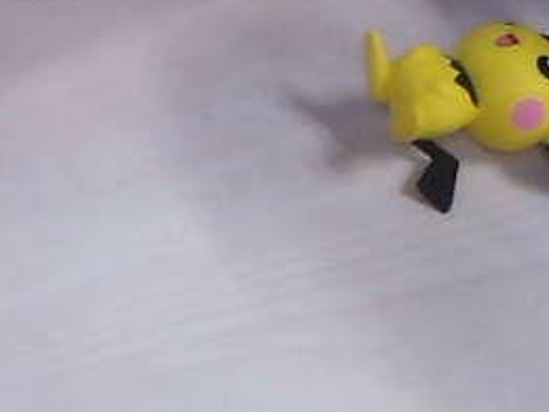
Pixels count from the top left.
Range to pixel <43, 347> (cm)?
20.3 centimeters, roughly.
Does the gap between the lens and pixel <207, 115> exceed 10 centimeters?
Yes
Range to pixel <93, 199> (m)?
Looks like 0.231 meters.
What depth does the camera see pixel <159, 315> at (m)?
Its depth is about 0.208 meters.
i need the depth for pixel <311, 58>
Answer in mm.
Looks like 267 millimeters.
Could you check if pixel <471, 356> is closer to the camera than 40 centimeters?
Yes
